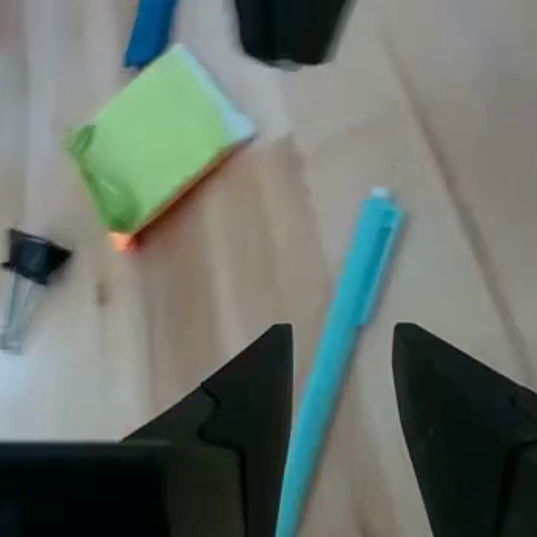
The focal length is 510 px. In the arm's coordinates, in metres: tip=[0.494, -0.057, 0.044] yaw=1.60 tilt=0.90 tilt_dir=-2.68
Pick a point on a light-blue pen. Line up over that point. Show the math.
Light-blue pen: pixel (342, 319)
Spot straight below the gripper: (407, 384)
Offset right in the picture ~ -0.017 m
Offset up in the picture ~ 0.021 m
Picture right, in the arm's axes = (cos(yaw), sin(yaw)) = (cos(1.60), sin(1.60)) = (-0.029, 1.000)
Picture up, in the arm's axes = (-sin(yaw), cos(yaw)) = (-1.000, -0.029)
Move = offset right * picture right + offset up * picture up = -0.017 * (-0.029, 1.000) + 0.021 * (-1.000, -0.029) = (-0.021, -0.018) m
Target = tip + move = (0.494, -0.057) + (-0.021, -0.018) = (0.473, -0.075) m
Distance to move = sqrt((-0.021)**2 + (-0.018)**2) = 0.028 m
Lined up before moving (within 0.02 m)? 0.028 >= 0.02, so no
